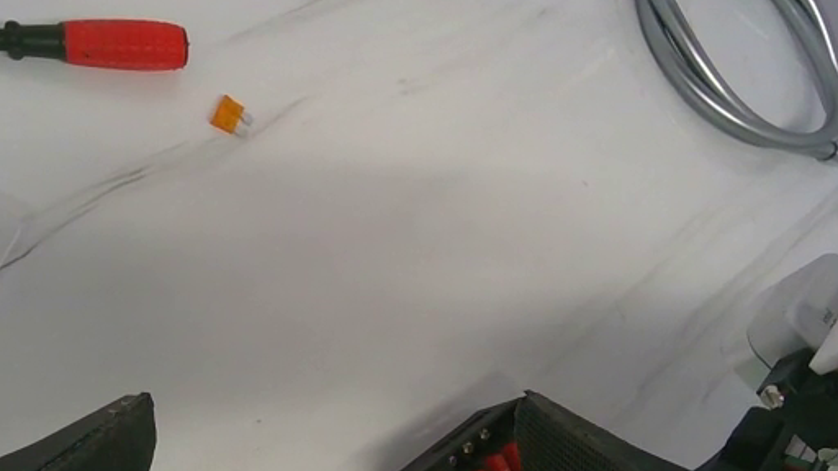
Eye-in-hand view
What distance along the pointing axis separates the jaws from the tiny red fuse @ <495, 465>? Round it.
6 centimeters from the fingertips.
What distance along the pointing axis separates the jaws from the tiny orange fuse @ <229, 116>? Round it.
21 centimeters from the fingertips.
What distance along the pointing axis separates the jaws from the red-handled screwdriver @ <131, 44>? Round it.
21 centimeters from the fingertips.
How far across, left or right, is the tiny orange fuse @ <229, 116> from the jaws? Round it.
5 centimeters to the left, more or less.
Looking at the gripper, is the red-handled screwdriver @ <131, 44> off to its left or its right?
The answer is left.
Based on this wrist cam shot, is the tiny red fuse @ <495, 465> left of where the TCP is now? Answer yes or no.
no
